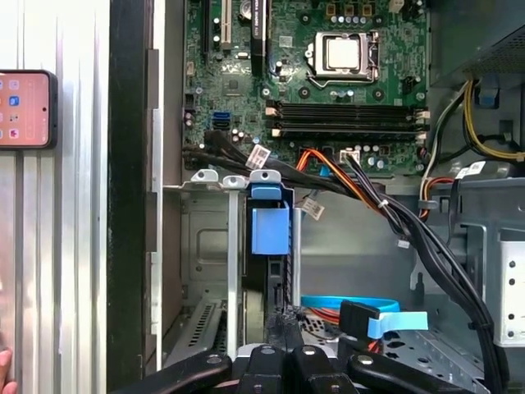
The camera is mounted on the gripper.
> If only the left half of the picture were kept, would the phone be cropped out?
no
> If an outpainting tool extended the scene outward past the phone, away from the CPU socket, which border would grow, right or left?
left
